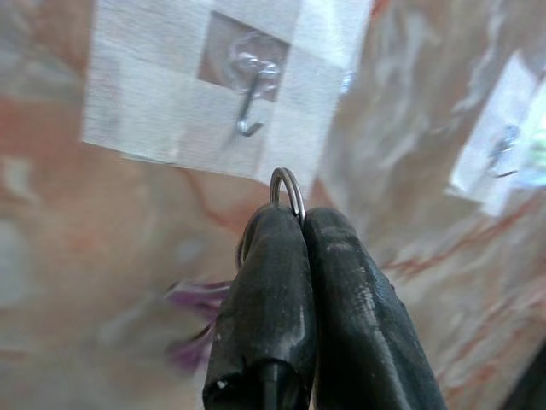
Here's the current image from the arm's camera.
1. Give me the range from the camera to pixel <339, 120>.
156 mm or so.
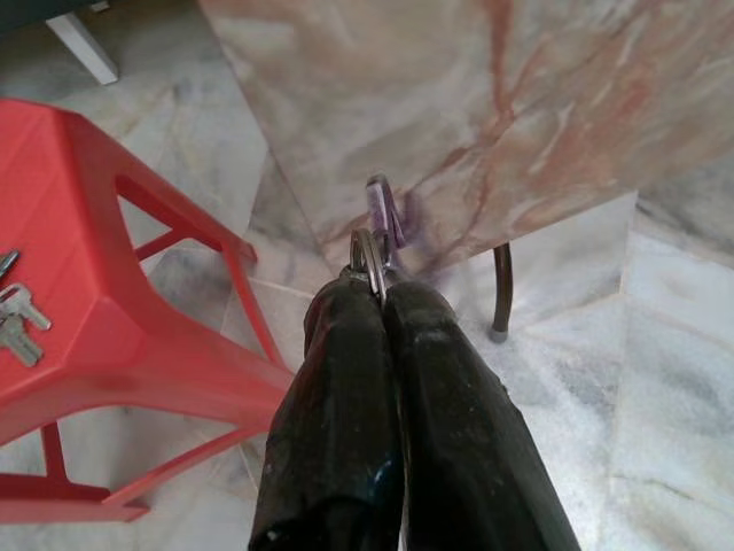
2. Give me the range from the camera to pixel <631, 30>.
269 mm or so.
